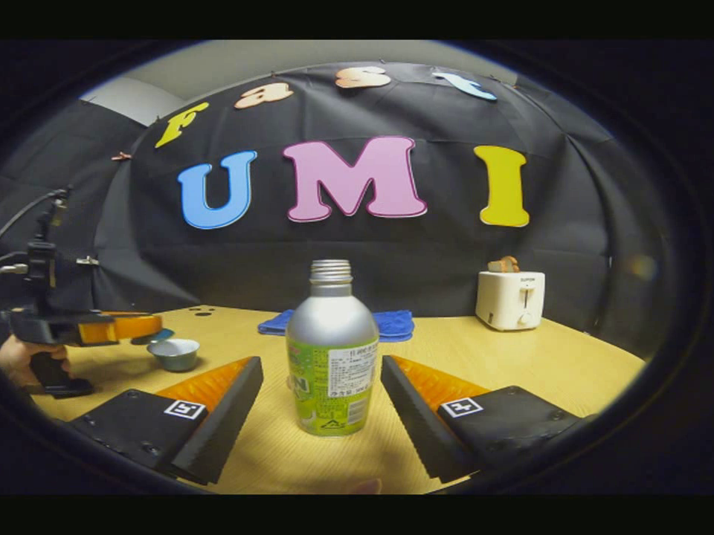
I want to know how far the uncapped bottle is from the camera. -> 15.0 cm
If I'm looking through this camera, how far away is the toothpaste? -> not in frame
